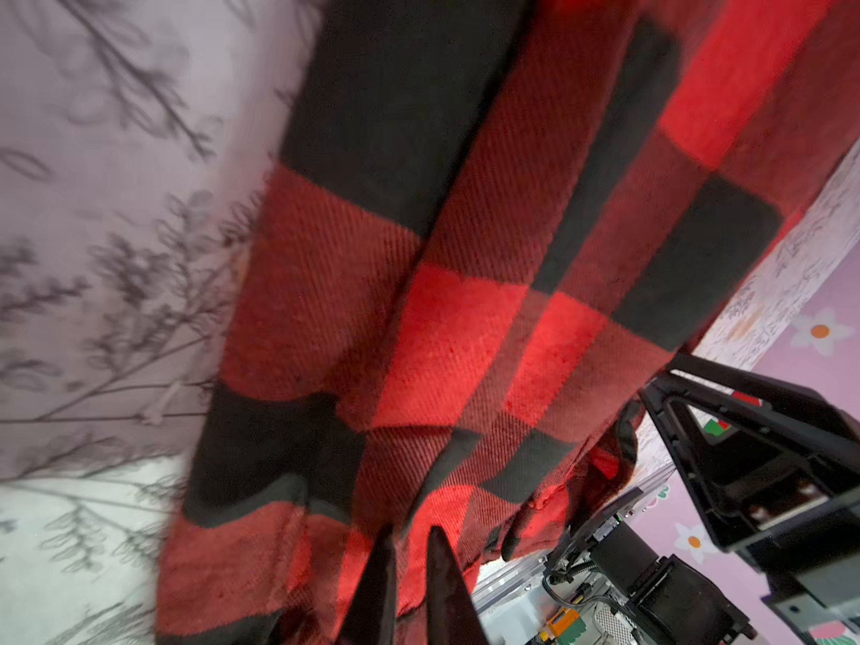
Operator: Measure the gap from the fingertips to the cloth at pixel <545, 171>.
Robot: 8.7 cm.
